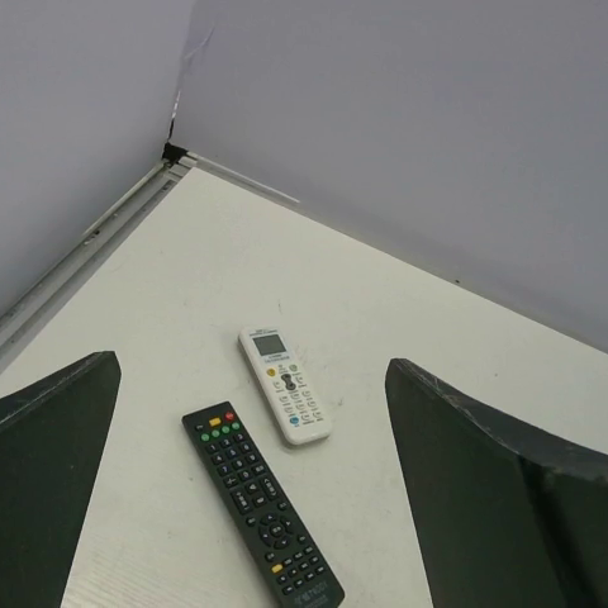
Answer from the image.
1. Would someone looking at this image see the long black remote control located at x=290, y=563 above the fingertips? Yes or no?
No.
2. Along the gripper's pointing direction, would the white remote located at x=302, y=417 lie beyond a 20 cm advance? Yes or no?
No.
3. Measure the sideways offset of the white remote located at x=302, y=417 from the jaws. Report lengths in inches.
Right: 1.3 in.
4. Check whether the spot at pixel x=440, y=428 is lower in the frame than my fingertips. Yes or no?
Yes.
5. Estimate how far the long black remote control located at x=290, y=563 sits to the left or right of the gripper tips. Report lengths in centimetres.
Right: 2.2 cm.
